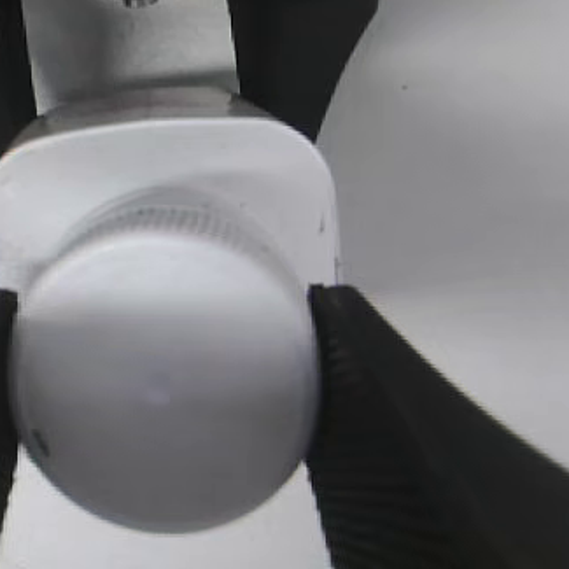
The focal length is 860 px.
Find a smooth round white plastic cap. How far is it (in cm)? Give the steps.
Position in the image: (163, 361)
Opposite edges: (164, 205), (164, 531)
Size in pixels = 531 − 205 = 326 px
Physical size ≈ 4.0 cm
Distance from the camera = focal length × physical size ÷ size in pixels = 860 × 4.0 ÷ 326 = 10.6 cm
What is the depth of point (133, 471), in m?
0.105
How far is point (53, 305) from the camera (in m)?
0.104
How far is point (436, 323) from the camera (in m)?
0.233
